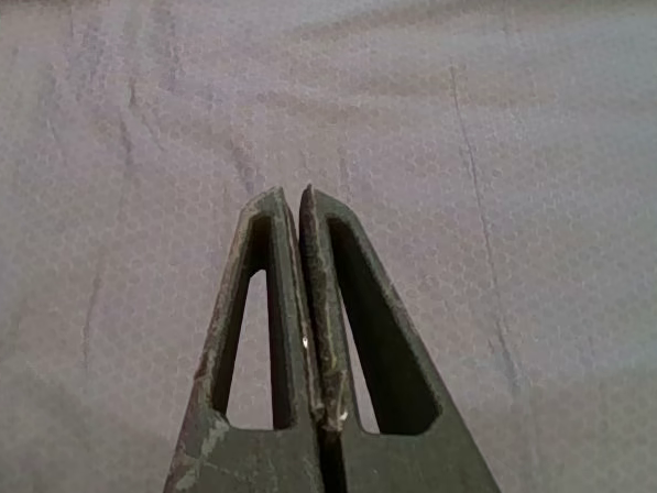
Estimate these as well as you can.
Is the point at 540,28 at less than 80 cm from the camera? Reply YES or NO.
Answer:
YES.
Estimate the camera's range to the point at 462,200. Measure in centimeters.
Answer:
36.0 cm.
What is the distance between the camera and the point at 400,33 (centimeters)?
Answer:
42.3 cm.
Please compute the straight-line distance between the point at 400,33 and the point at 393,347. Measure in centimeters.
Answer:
35.3 cm.
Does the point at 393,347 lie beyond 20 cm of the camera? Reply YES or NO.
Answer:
NO.
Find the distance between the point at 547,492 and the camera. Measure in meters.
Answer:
0.298 m.
